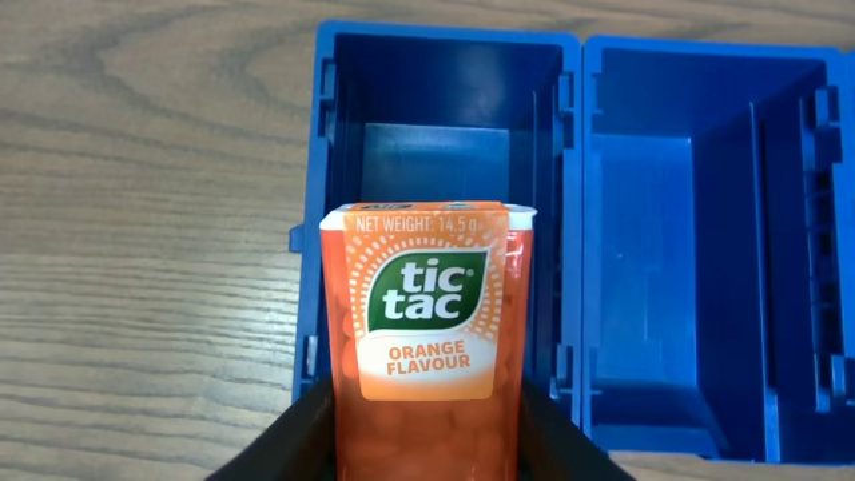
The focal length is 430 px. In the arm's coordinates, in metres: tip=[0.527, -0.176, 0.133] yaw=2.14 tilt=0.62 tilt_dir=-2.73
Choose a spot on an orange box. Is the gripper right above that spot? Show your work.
Orange box: pixel (425, 261)
Where the gripper would land: (419, 401)
Gap right in the image ≈ -0.002 m
Gap up in the image ≈ 0.029 m
Image right, in the arm's axes = (cos(yaw), sin(yaw)) = (cos(2.14), sin(2.14)) = (-0.539, 0.842)
Image up, in the arm's axes = (-sin(yaw), cos(yaw)) = (-0.842, -0.539)
Move = gap right · image right + gap up · image up = -0.002 · (-0.539, 0.842) + 0.029 · (-0.842, -0.539) = (-0.023, -0.017) m
Goal = tip + move = (0.527, -0.176) + (-0.023, -0.017) = (0.504, -0.193) m
Length of the move = √((-0.023)² + (-0.017)²) = 0.029 m
Lined up (within 0.02 m)? 0.029 ≥ 0.02, so no
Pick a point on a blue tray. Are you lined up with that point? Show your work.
Blue tray: pixel (690, 349)
Where the gripper would land: (419, 401)
Gap right in the image ≈ 0.150 m
Gap up in the image ≈ 0.001 m
Image right, in the arm's axes = (cos(yaw), sin(yaw)) = (cos(2.14), sin(2.14)) = (-0.539, 0.842)
Image up, in the arm's axes = (-sin(yaw), cos(yaw)) = (-0.842, -0.539)
Move = gap right · image right + gap up · image up = 0.150 · (-0.539, 0.842) + 0.001 · (-0.842, -0.539) = (-0.082, 0.126) m
Goal = tip + move = (0.527, -0.176) + (-0.082, 0.126) = (0.445, -0.050) m
Length of the move = √((-0.082)² + 0.126²) = 0.150 m
Lined up (within 0.02 m)? 0.150 ≥ 0.02, so no
